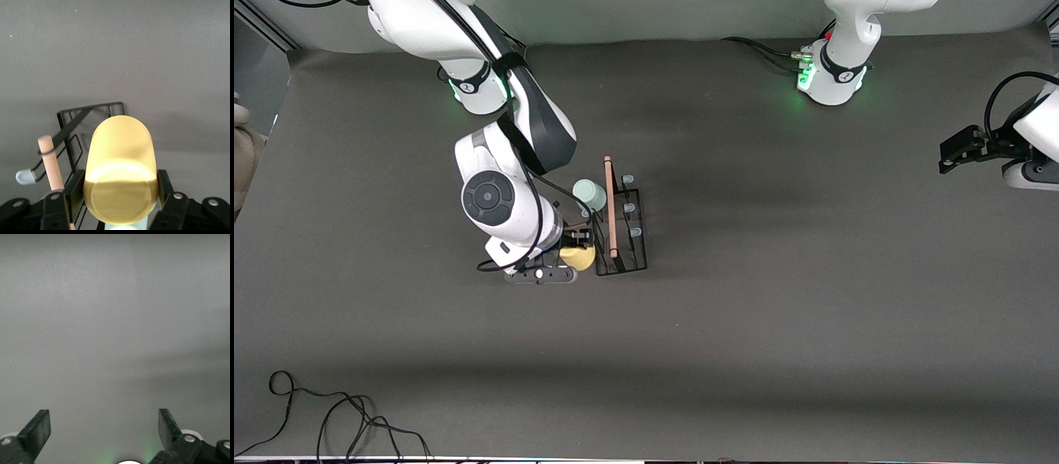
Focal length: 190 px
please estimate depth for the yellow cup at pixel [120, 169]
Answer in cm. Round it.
13 centimetres.

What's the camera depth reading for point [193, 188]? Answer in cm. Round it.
40 centimetres.

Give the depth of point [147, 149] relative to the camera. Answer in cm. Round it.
15 centimetres.

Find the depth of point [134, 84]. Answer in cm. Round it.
35 centimetres.

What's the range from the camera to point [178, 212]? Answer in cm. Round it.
9 centimetres.

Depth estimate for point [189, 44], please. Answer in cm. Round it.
31 centimetres.

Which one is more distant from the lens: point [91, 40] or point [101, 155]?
Point [91, 40].

